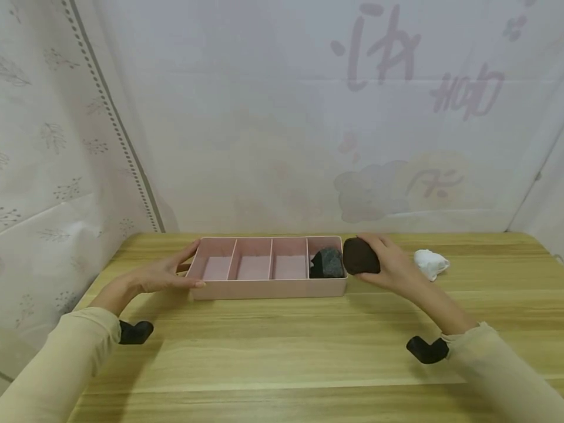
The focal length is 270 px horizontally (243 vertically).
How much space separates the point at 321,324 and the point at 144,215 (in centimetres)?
46.5

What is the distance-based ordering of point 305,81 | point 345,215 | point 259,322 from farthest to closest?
point 345,215 > point 259,322 > point 305,81

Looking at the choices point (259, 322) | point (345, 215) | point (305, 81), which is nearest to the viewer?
point (305, 81)

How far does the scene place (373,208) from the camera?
0.605 meters

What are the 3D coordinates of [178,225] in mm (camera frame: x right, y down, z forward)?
(-237, 37, 671)

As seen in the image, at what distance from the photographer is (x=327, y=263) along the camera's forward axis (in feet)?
1.706

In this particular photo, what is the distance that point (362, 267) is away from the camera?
423 mm

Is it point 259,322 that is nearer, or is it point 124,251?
point 259,322

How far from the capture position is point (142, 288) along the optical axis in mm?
449

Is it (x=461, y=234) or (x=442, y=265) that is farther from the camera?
(x=461, y=234)

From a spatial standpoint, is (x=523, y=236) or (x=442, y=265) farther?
(x=523, y=236)

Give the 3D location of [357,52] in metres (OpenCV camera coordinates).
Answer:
(0.115, -0.267, 0.403)

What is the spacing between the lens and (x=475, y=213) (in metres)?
0.627

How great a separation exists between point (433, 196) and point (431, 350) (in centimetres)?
37.6

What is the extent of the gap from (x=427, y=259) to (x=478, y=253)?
174mm

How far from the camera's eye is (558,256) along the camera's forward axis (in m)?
0.563

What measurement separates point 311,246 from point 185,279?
0.245 meters

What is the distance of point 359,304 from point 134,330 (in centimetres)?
37.9

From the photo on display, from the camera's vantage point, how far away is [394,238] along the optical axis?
658 mm

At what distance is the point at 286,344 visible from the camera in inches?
17.90

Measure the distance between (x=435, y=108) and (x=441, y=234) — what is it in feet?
1.165

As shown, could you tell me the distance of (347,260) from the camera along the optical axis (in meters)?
0.444

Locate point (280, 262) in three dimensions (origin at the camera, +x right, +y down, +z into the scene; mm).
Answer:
(-2, 122, 593)
